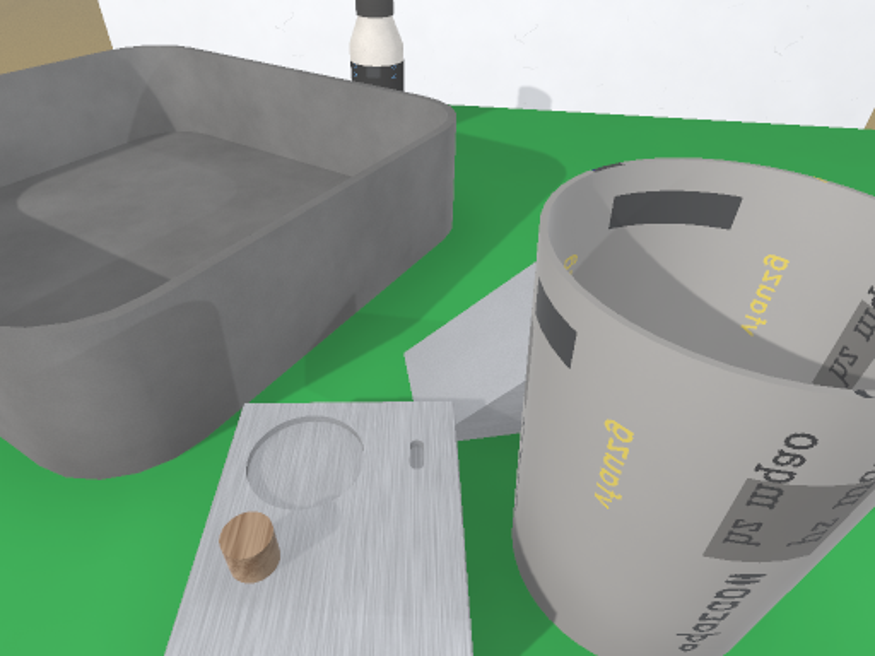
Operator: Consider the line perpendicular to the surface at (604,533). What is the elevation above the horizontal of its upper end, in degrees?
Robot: 3
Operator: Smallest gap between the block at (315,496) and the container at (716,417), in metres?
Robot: 0.019
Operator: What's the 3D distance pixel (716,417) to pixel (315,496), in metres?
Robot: 0.133
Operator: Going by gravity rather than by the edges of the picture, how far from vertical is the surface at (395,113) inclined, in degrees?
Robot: 0
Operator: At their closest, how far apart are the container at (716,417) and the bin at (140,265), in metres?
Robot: 0.124
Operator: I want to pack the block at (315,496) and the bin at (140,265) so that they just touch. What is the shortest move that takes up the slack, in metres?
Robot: 0.026
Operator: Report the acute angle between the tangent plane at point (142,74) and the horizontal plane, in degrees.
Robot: 90
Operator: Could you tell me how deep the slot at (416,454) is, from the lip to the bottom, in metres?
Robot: 0.004
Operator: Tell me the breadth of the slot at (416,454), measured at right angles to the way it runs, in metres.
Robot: 0.005
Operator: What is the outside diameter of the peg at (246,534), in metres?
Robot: 0.015
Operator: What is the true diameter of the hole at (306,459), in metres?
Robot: 0.040
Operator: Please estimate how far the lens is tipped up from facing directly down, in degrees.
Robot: 51
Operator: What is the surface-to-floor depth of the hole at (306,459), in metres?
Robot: 0.003
